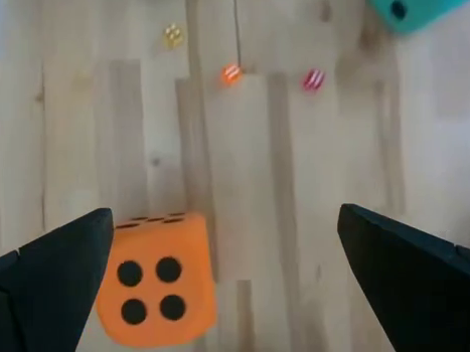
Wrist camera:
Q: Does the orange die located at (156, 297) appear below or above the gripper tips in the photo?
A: below
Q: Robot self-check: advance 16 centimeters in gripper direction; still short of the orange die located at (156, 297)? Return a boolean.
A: false
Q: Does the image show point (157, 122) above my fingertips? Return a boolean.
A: true
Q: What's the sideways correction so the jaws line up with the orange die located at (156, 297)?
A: 4.0 centimeters to the left
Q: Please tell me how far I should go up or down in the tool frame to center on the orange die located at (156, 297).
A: 9.6 centimeters down
